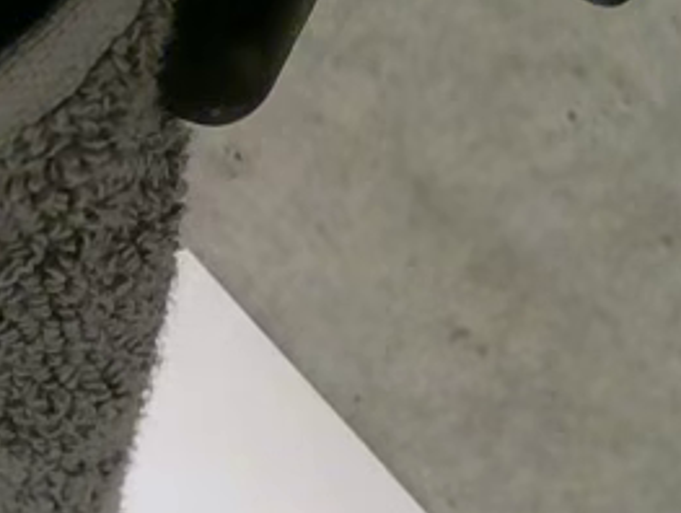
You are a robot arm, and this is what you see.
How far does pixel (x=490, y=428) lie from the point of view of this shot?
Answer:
0.728 metres
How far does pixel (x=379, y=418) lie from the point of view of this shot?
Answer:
0.749 metres
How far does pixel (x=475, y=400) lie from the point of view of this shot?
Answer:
0.728 metres
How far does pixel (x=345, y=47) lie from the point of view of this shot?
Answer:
0.717 metres
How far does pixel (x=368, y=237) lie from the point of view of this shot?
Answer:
0.732 metres
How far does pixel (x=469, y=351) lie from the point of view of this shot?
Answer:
0.724 metres
